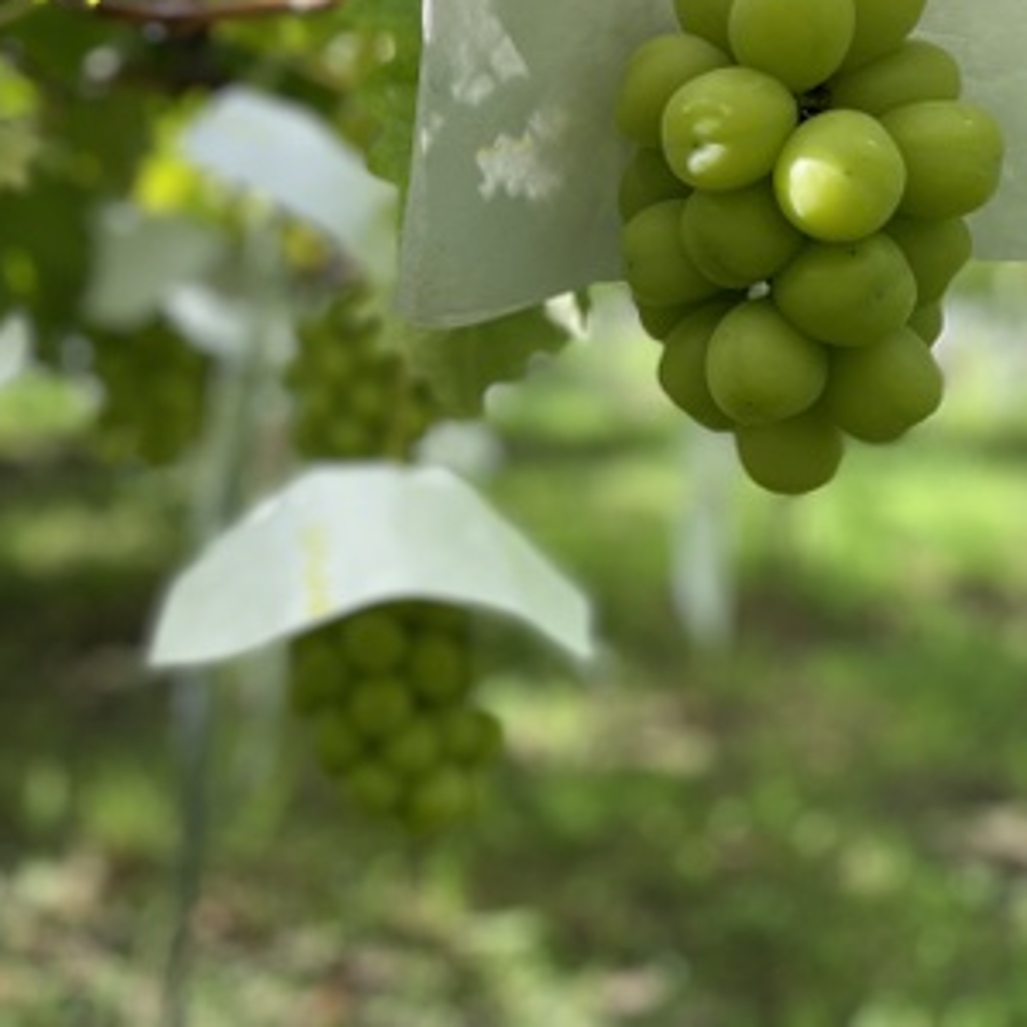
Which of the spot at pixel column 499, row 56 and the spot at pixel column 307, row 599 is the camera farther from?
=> The spot at pixel column 307, row 599.
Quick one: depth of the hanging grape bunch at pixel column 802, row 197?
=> About 82.3cm.
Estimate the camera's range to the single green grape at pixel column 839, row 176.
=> About 81.7cm.
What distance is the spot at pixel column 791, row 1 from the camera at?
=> About 83.2cm.
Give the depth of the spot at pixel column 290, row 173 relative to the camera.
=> About 166.3cm.
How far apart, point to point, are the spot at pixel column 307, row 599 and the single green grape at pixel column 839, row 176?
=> About 44.3cm.
